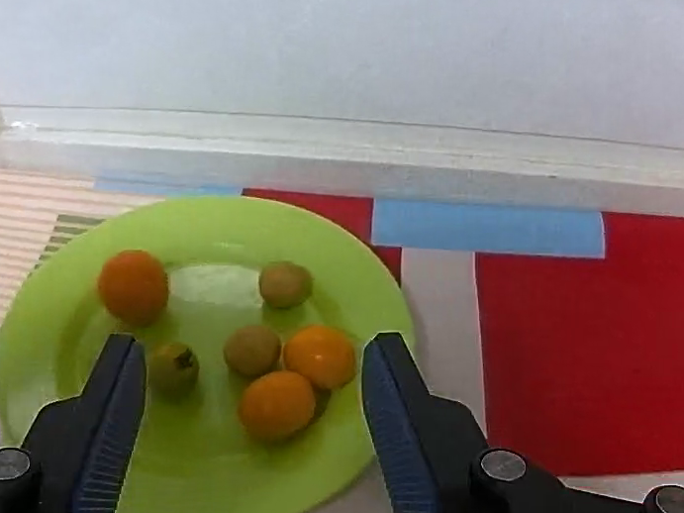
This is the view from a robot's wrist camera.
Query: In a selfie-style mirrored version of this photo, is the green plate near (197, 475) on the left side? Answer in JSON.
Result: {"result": "no"}
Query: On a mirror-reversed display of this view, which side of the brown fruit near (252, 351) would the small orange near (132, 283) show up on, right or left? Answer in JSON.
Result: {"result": "right"}
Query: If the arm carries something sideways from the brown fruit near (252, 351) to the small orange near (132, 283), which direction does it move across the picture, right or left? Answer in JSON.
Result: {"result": "left"}
